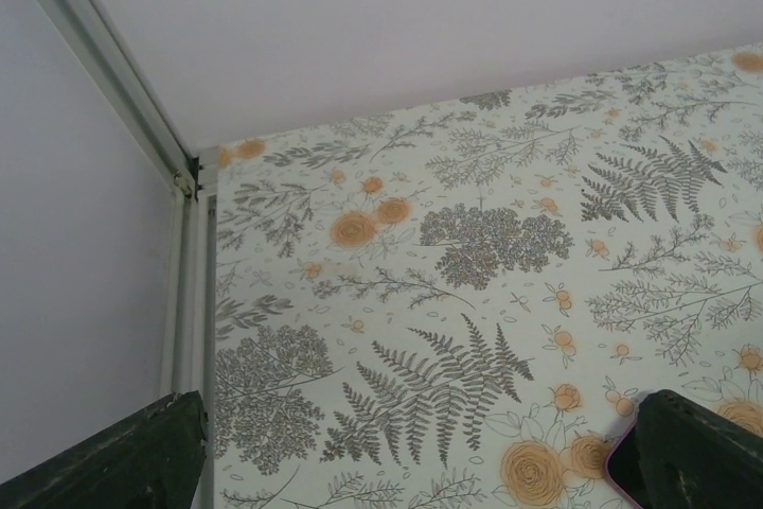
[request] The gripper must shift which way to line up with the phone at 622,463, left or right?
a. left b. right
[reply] b.
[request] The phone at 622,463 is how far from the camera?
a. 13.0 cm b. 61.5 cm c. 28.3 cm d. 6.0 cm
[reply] c.
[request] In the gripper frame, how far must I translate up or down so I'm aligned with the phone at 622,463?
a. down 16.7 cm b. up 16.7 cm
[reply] a.
